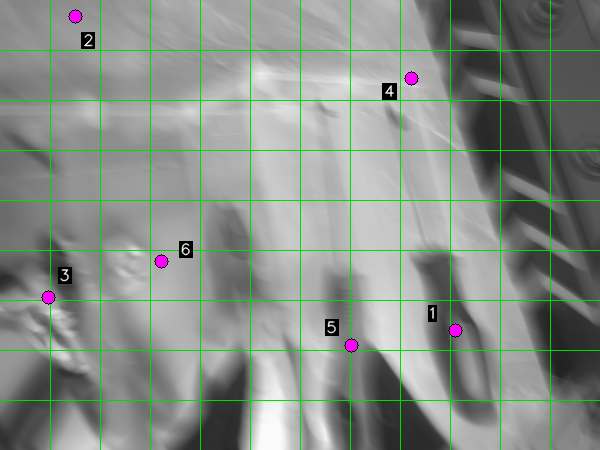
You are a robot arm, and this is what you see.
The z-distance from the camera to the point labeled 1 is 149 millimeters.
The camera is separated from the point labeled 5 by 128 millimeters.
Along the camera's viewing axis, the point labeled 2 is 222 millimeters out.
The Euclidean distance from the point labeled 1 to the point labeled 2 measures 373 millimeters.
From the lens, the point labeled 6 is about 216 millimeters away.
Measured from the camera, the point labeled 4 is 360 millimeters away.
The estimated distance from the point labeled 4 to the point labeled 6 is 390 millimeters.
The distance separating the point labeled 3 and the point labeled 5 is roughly 186 millimeters.
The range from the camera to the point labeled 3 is 164 millimeters.
